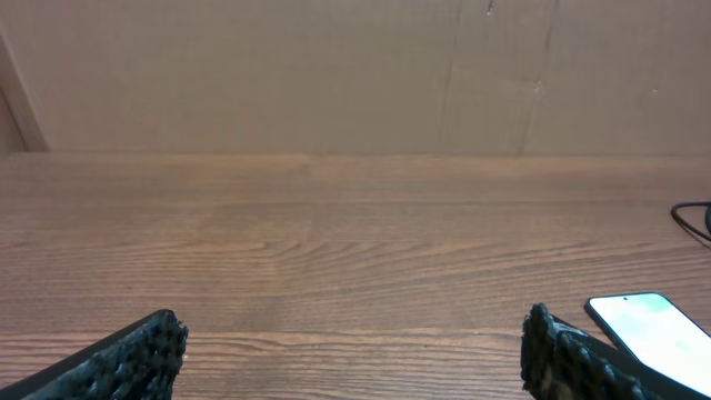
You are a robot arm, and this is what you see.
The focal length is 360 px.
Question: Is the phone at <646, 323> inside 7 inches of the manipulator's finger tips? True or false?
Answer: False

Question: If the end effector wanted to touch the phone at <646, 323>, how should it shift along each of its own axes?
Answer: Right 9.6 inches, then down 6.0 inches, then forward 6.1 inches

